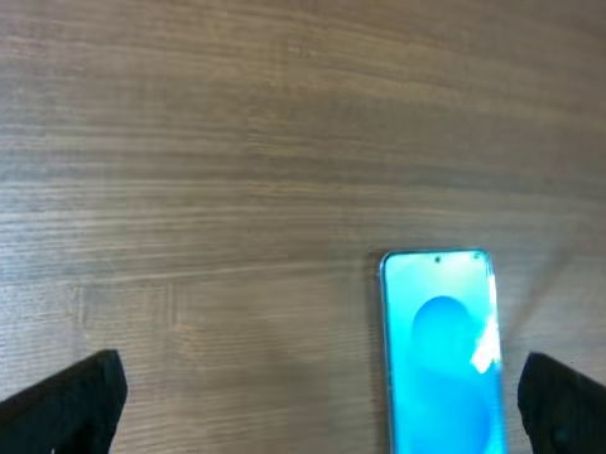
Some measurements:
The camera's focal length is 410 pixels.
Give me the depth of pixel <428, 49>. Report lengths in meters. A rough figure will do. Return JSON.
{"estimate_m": 0.25}
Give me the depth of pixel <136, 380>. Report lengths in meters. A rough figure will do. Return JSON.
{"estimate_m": 0.18}
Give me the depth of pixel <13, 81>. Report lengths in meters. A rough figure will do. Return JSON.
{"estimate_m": 0.19}
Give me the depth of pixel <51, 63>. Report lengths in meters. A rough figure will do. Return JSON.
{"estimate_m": 0.19}
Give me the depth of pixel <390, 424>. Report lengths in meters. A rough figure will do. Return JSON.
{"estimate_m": 0.21}
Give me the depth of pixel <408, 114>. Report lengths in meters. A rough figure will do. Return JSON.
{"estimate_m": 0.24}
